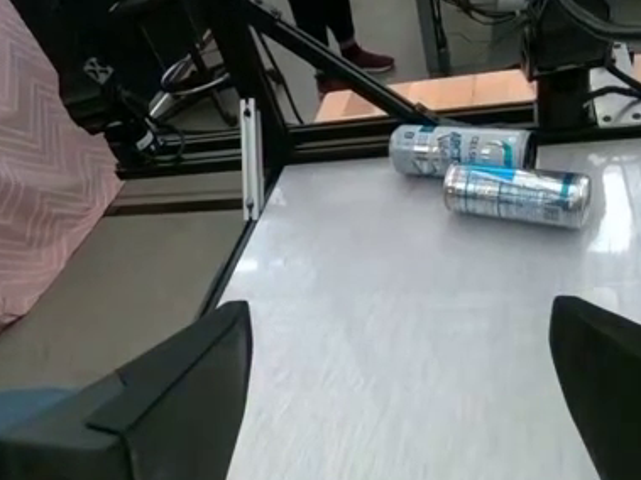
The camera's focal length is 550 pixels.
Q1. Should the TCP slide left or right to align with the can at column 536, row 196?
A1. That's right.

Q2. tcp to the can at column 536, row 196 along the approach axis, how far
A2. Roughly 15.8 inches ahead of the tips.

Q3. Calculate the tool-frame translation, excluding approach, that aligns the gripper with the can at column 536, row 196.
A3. It's 6.7 inches to the right and 3.4 inches down in the gripper's frame.

